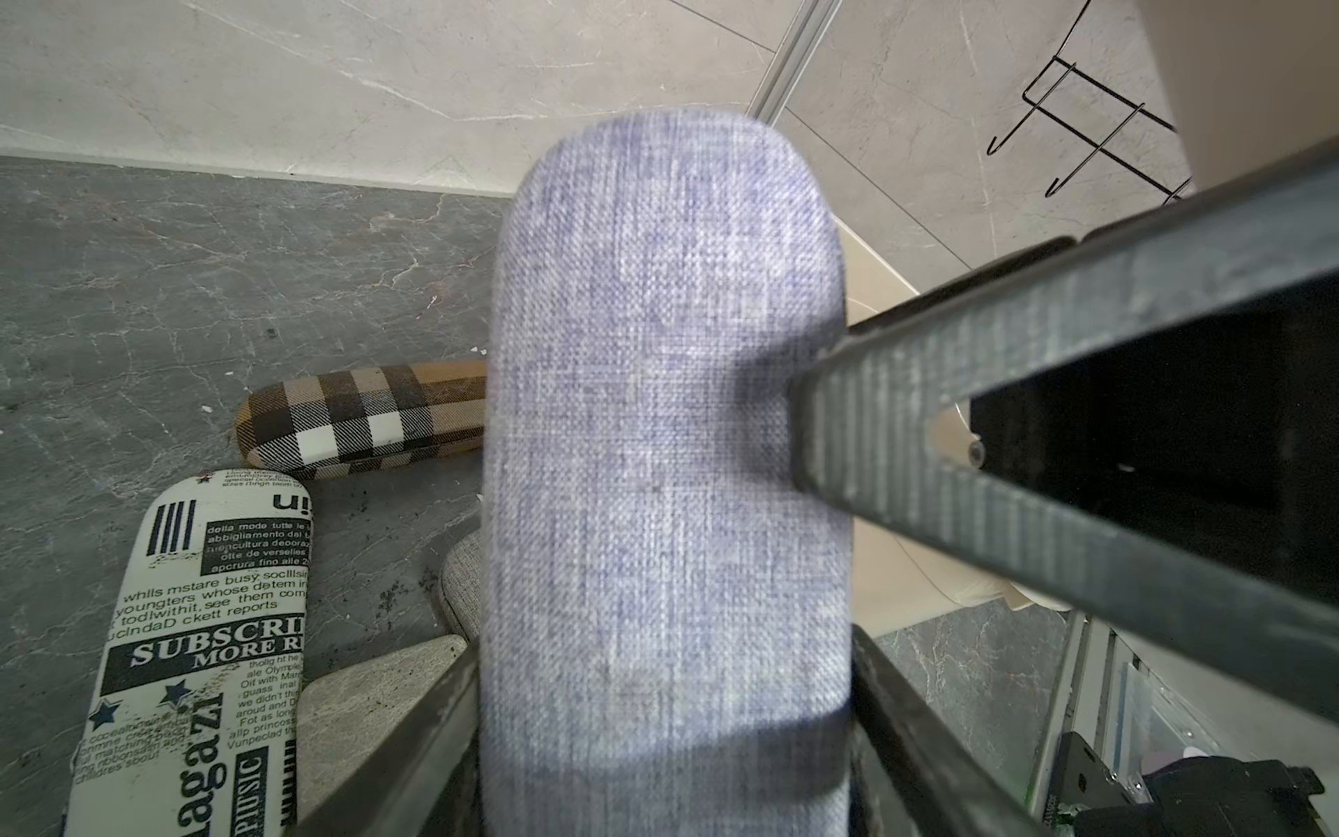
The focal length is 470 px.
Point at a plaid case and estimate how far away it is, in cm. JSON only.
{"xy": [365, 420], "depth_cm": 26.9}
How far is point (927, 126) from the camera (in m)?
0.58
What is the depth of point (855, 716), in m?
0.08
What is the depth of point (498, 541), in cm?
7.6
